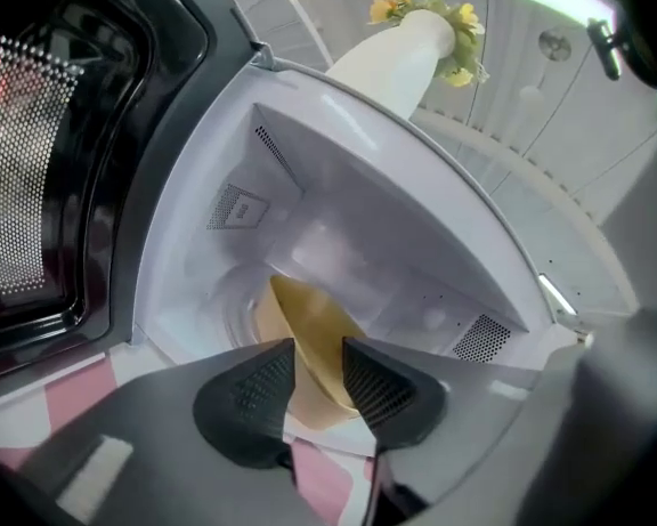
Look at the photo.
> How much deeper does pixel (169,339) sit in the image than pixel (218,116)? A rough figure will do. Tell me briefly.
37 millimeters farther.
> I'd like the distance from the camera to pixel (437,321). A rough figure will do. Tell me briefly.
Estimated at 218 millimeters.
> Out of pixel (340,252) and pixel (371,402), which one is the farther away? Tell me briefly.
Pixel (340,252) is more distant.
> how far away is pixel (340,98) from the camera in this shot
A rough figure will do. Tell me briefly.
71 millimeters, roughly.
